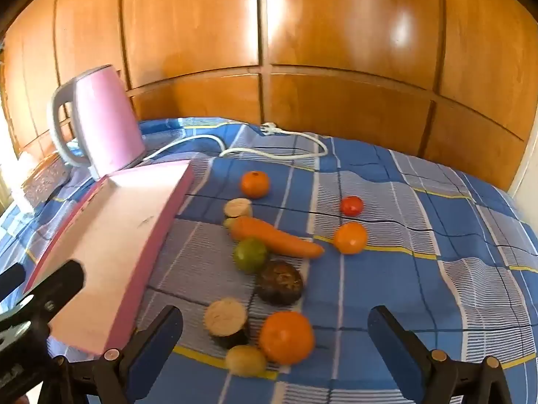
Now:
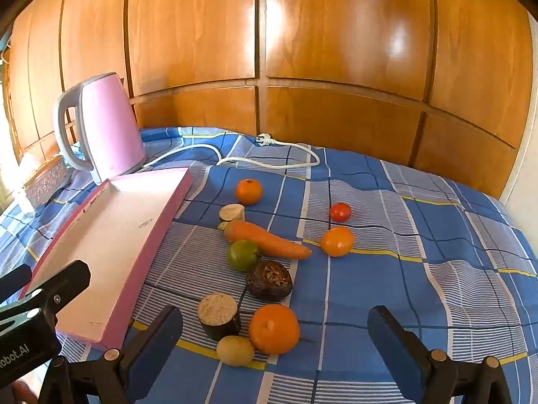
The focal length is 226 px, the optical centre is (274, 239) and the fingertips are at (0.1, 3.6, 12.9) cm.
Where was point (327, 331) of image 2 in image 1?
[341, 337]
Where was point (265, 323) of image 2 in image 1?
[277, 332]
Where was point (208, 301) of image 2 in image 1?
[216, 308]
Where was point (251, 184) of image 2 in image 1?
[258, 176]
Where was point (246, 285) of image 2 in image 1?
[254, 287]
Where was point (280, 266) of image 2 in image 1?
[290, 267]
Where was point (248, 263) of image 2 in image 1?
[256, 264]
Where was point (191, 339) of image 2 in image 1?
[199, 348]
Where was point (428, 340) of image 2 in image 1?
[443, 344]
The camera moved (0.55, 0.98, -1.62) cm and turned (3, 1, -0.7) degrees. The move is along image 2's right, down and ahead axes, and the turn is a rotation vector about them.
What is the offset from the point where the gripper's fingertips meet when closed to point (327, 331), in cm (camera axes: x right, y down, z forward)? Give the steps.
Match in image 1: (341, 337)
Lens distortion: too large to triangulate
Depth ≈ 18.2 cm
Right of the camera ≈ 4.5 cm
Down from the camera ≈ 8.0 cm
Offset = (right, down, depth) - fingertips = (4.5, 8.0, 18.2) - (0.1, 3.6, 12.9) = (4.4, 4.4, 5.3) cm
Between the fingers? no
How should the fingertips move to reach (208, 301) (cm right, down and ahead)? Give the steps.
Match in image 1: (216, 308)
Lens distortion: small
Without the rotation = (216, 308) rotated by (-3, -1, 0.7) degrees = (210, 321)
Disparity in y = 321 - 301 = 20 px
Pixels from centre = 321 - 239 = 82 px
Depth = (focal length * move down - pixels from centre * move ahead) / disparity = (226 * 0.98 - 82 * (-1.62)) / 20 = (221.48 - (-132.84)) / 20 = 354.32 / 20 = 17.7 cm
Right of the camera ≈ -5.5 cm
Down from the camera ≈ 5.1 cm
Offset = (right, down, depth) - fingertips = (-5.5, 5.1, 17.7) - (0.1, 3.6, 12.9) = (-5.6, 1.5, 4.8) cm
Between the fingers? no
